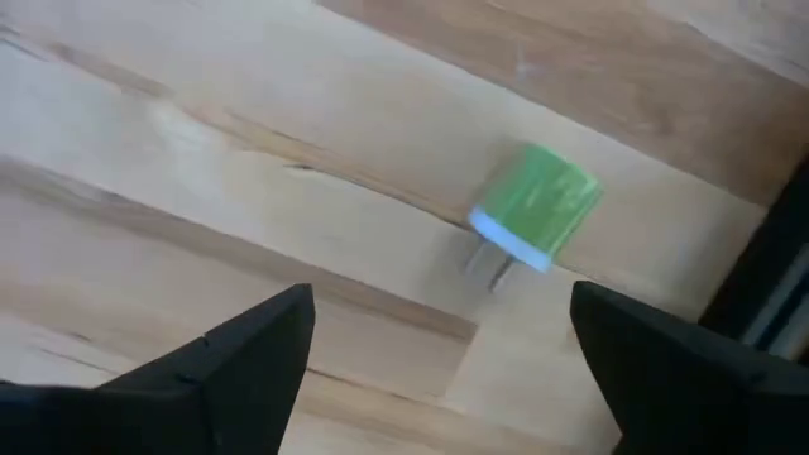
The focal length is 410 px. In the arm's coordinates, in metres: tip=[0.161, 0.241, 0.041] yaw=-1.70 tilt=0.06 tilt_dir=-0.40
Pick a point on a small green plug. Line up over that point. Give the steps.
Small green plug: at (537, 206)
Spot straight below the gripper: (437, 229)
Error right in the picture ≈ 0.033 m
Error up in the picture ≈ 0.015 m
Picture right, in the arm's axes = (cos(yaw), sin(yaw)) = (cos(-1.70), sin(-1.70)) = (-0.129, -0.992)
Picture up, in the arm's axes = (-sin(yaw), cos(yaw)) = (0.992, -0.129)
Move = error right * picture right + error up * picture up = 0.033 * (-0.129, -0.992) + 0.015 * (0.992, -0.129) = (0.011, -0.035) m
Goal = tip + move = (0.161, 0.241) + (0.011, -0.035) = (0.172, 0.206) m
Distance to move = sqrt(0.011^2 + (-0.035)^2) = 0.037 m
Already lined up (within 0.02 m)? 0.037 >= 0.02, so no
